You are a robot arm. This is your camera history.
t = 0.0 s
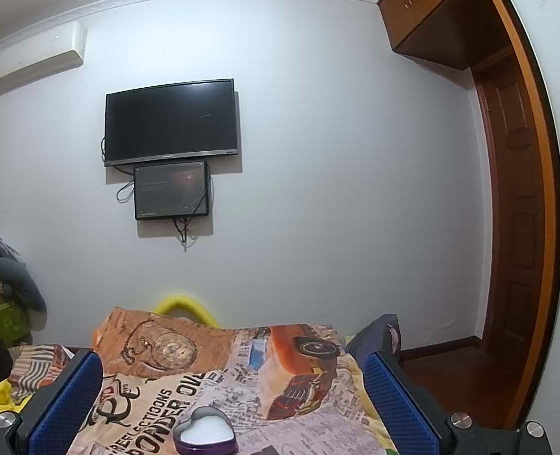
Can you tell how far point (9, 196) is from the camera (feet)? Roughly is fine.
5
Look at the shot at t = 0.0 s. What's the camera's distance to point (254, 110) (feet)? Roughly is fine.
5
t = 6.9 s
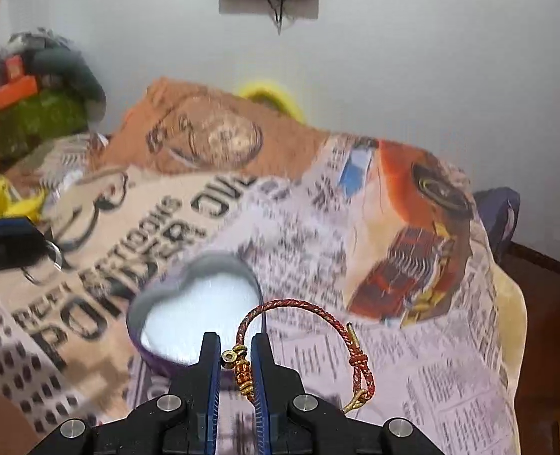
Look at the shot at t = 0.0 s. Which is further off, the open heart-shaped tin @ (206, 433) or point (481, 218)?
point (481, 218)
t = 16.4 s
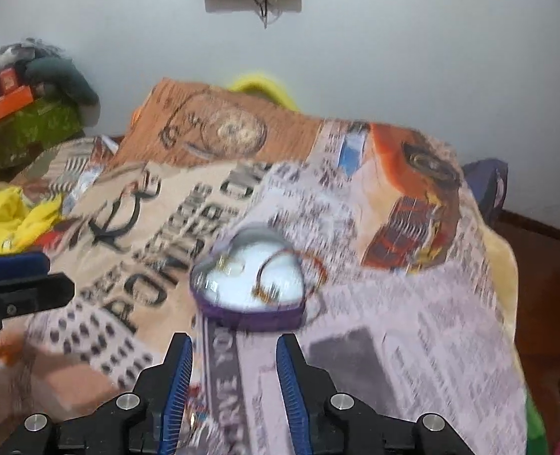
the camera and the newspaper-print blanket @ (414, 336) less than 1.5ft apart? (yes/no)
yes
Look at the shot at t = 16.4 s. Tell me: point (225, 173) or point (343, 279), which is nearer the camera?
point (343, 279)
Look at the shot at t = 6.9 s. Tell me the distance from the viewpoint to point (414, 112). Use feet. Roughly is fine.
4
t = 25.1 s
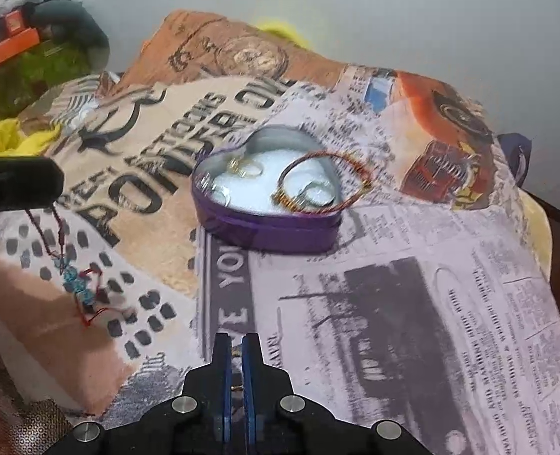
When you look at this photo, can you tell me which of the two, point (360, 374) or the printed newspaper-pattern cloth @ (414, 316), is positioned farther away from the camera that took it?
printed newspaper-pattern cloth @ (414, 316)
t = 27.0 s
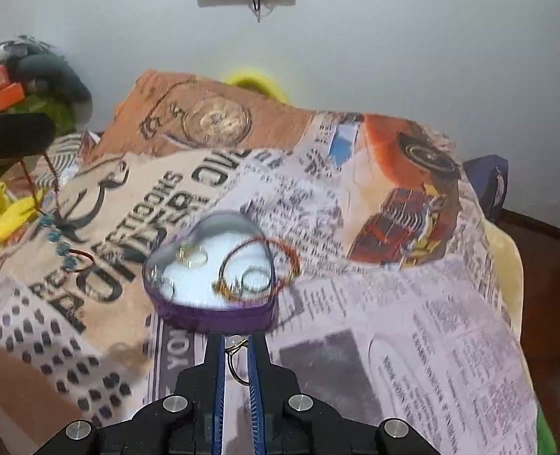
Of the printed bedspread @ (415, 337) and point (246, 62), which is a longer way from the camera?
point (246, 62)
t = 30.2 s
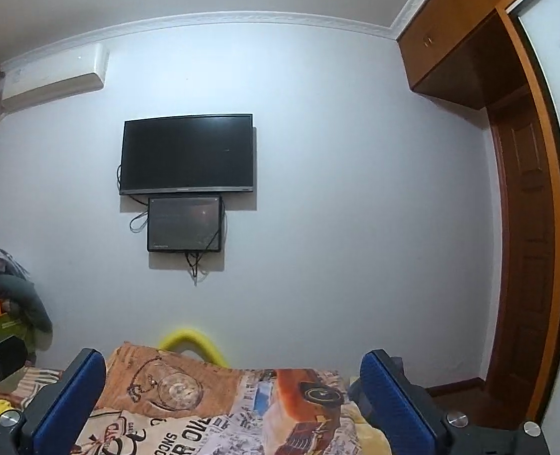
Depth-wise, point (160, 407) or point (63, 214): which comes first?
point (160, 407)
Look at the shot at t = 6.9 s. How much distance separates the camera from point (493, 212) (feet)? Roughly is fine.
4
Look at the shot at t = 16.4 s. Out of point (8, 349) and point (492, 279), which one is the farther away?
point (492, 279)
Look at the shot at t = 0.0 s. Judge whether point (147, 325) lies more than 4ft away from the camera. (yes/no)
no
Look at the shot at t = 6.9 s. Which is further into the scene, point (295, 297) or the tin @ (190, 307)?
point (295, 297)
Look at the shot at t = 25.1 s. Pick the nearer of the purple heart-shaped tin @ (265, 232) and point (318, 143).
purple heart-shaped tin @ (265, 232)
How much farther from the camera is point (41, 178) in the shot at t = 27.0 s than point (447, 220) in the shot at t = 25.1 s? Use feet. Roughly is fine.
2
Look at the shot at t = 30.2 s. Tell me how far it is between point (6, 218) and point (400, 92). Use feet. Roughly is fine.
9
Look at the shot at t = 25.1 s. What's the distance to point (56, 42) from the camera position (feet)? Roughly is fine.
3
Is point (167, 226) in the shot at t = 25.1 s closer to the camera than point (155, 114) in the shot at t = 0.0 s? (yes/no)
yes
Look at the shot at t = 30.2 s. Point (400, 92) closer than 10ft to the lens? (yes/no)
yes
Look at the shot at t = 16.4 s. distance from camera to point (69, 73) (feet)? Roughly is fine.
4
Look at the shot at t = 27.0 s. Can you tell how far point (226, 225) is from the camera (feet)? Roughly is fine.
1
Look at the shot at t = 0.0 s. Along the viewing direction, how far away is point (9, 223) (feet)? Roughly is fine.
5
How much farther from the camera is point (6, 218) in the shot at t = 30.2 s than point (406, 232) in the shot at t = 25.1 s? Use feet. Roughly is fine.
4
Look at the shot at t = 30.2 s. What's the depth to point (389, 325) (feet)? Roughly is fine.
6
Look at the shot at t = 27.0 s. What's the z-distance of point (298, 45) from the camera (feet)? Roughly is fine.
4
